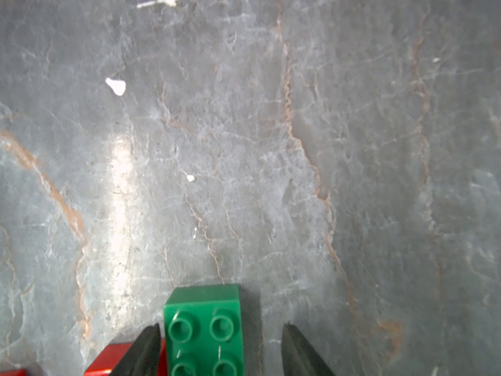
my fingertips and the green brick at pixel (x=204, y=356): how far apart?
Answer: 10 mm
